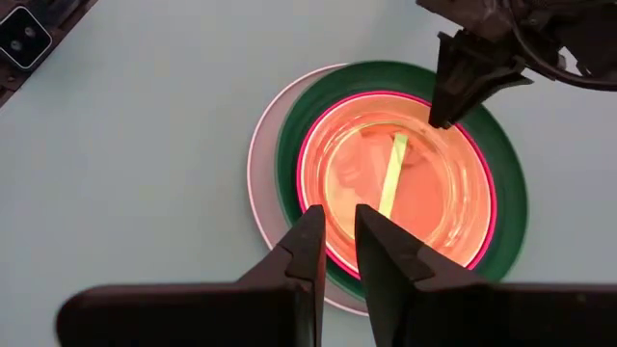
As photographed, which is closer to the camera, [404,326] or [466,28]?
[404,326]

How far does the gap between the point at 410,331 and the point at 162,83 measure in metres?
0.348

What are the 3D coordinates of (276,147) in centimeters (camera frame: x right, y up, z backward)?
(-2.8, 2.4, -29.1)

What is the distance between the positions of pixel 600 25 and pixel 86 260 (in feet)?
1.374

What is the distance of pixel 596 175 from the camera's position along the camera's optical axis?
0.386 meters

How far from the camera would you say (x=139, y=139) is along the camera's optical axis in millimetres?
307

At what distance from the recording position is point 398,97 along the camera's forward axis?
333 mm

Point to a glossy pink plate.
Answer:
[400, 188]

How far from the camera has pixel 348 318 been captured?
27.8 cm

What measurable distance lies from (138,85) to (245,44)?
128mm

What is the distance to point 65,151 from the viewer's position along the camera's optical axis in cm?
29.0

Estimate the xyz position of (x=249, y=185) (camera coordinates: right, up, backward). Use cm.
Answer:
(-5.5, -1.1, -30.1)

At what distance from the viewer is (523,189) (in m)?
0.320

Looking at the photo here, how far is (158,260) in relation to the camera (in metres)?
0.270

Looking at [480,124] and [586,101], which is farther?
[586,101]

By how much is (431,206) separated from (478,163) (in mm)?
70

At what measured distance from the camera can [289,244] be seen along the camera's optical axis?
0.247 ft

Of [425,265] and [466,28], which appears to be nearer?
[425,265]
